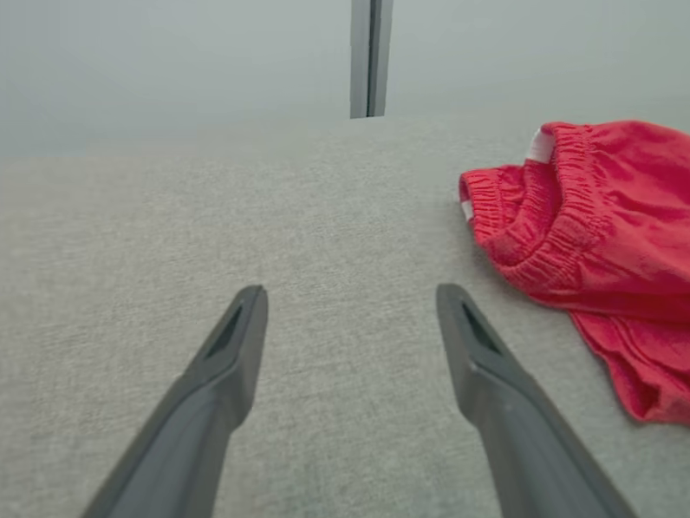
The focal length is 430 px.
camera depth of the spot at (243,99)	64.6 centimeters
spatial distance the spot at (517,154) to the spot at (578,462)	31.5 centimeters
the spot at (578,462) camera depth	5.9 centimeters
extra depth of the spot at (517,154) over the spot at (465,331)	24.8 centimeters
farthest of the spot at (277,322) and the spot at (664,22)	the spot at (664,22)
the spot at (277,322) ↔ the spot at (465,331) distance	12.2 centimeters
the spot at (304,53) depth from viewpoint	63.2 centimeters
